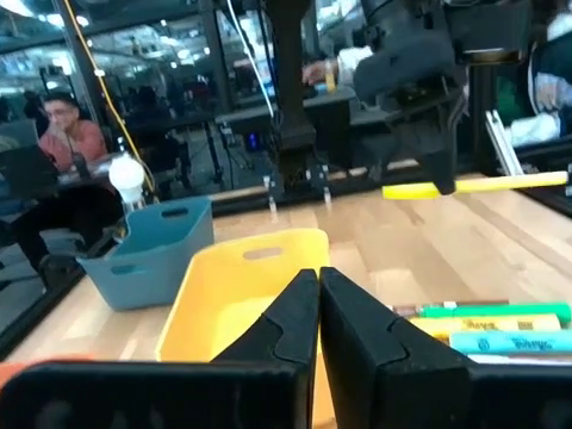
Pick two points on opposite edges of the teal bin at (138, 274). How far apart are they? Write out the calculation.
Real size ≈ 18.7 cm
Edges: (104, 298), (210, 205)
Apparent size = √((210 − 104)² + (298 − 205)²) = 141 px
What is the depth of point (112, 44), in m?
3.31
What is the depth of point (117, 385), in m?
0.04
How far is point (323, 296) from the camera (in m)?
0.09
